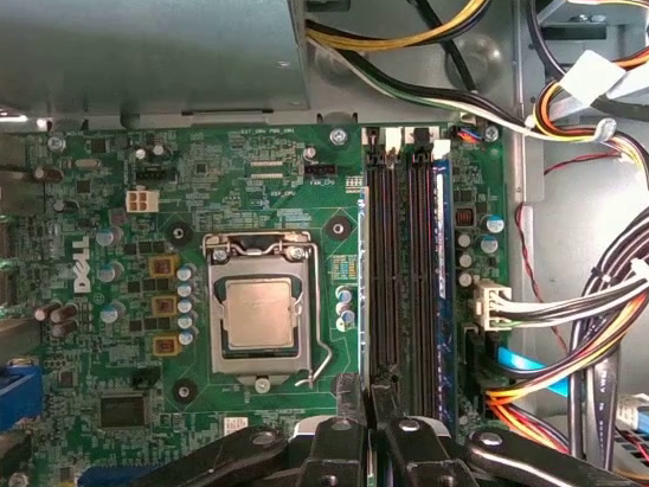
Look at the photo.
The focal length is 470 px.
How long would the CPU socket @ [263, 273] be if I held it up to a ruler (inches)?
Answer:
2.8
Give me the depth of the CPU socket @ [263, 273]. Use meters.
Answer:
0.218
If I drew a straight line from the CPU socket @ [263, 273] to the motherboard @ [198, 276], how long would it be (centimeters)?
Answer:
3.0
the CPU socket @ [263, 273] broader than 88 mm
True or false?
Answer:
False.
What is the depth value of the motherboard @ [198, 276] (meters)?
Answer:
0.218
